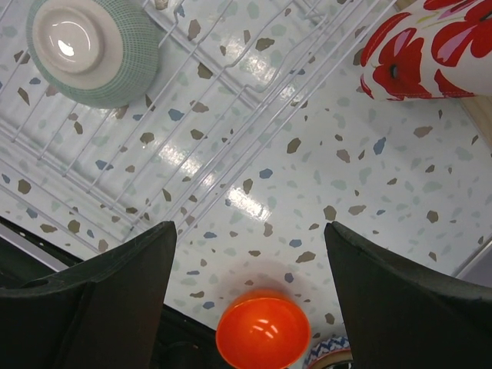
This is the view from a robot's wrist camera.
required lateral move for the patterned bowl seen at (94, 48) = left
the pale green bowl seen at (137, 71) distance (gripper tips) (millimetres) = 203
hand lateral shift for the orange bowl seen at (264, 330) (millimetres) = right by 17
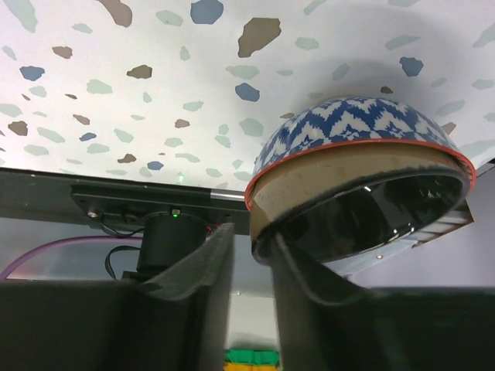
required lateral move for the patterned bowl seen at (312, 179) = right
